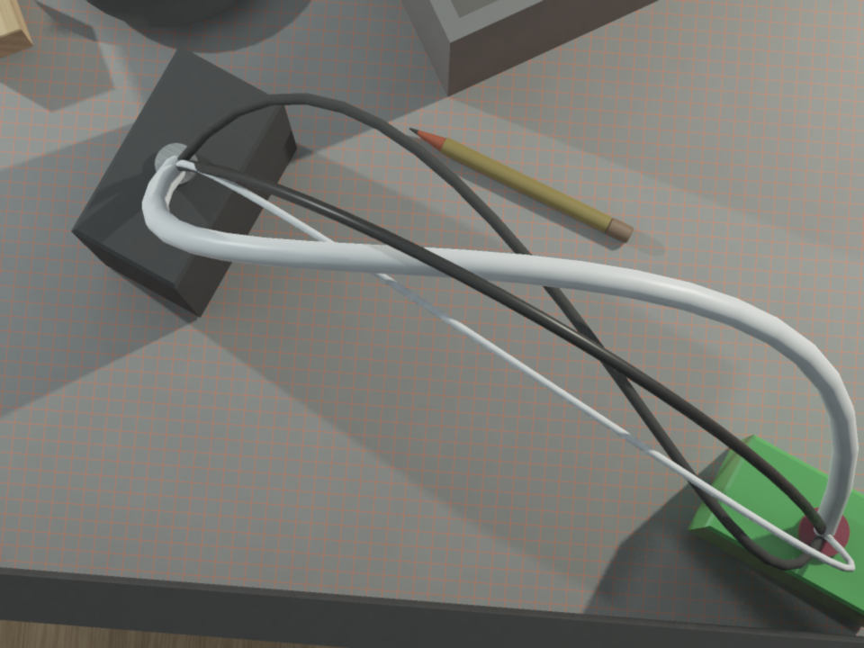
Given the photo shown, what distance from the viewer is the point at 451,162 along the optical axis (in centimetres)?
116.0

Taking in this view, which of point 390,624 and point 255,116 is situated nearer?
point 390,624

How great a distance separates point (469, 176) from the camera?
115.9cm

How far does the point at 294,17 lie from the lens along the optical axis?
117.0 centimetres

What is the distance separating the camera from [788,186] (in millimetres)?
1159

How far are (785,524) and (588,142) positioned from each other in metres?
0.252

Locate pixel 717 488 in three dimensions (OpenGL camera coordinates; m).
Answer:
(0.156, -0.090, -1.097)

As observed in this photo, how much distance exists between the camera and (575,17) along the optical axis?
3.670ft

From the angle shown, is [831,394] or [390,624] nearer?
[390,624]

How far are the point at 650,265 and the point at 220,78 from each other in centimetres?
27.5

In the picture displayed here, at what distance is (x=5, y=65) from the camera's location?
3.825 feet

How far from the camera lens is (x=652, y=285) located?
886 mm

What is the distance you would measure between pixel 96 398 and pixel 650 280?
389mm

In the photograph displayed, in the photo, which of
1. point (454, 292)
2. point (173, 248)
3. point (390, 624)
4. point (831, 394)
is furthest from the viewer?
point (454, 292)

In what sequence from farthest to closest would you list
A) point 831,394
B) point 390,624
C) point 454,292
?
point 454,292, point 831,394, point 390,624

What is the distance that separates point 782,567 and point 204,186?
1.157ft

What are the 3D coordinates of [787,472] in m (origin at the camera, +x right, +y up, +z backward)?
(0.188, -0.078, -1.065)

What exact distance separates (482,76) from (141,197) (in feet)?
0.748

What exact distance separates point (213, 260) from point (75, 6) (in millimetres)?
192

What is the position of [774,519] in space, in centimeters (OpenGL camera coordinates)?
(18.1, -10.3, -106.1)

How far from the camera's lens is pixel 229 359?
3.757 feet

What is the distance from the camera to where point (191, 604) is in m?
0.889
